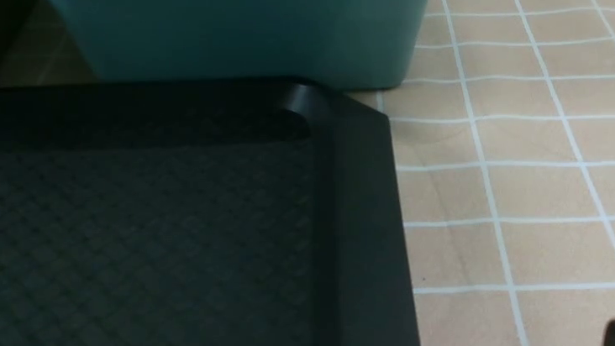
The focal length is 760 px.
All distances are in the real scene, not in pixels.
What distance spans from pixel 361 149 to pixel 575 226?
0.341ft

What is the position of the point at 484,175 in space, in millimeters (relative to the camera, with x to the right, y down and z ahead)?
(87, 1, 368)

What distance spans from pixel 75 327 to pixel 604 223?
0.750 ft

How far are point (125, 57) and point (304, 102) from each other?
95mm

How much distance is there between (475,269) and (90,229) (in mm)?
169

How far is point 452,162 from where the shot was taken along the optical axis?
37.8cm

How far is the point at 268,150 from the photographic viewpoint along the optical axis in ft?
1.280

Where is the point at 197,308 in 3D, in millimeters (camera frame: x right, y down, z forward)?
(-43, 53, 306)

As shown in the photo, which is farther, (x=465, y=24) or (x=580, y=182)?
(x=465, y=24)

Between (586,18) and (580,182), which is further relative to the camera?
(586,18)

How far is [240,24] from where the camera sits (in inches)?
15.28

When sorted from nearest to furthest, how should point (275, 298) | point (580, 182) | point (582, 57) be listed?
point (275, 298), point (580, 182), point (582, 57)

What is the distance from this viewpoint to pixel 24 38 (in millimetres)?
494

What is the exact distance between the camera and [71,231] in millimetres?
347

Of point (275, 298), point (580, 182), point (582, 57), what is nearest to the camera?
point (275, 298)

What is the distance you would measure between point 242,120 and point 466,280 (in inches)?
6.04

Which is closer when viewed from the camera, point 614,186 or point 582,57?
point 614,186

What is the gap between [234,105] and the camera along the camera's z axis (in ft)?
1.333

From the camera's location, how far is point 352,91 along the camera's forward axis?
1.429 ft

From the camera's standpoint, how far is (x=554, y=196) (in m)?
0.354

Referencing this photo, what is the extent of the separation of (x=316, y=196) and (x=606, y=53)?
222 millimetres

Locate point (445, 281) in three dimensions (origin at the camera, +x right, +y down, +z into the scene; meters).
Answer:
(0.058, 0.046, 0.315)

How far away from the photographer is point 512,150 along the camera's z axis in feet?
1.257
